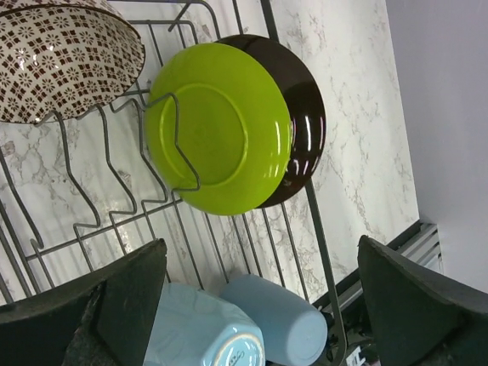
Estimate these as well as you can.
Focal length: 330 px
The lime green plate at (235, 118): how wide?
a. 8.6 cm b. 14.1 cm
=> b.
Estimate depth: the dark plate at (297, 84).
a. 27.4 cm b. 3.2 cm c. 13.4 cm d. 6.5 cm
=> a.
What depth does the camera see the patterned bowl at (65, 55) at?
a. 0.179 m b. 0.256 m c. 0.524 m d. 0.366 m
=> b.
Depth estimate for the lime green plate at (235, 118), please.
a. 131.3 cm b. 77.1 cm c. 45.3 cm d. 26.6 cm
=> d.
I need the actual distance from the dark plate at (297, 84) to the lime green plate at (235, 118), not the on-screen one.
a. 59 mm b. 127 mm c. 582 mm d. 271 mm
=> a.
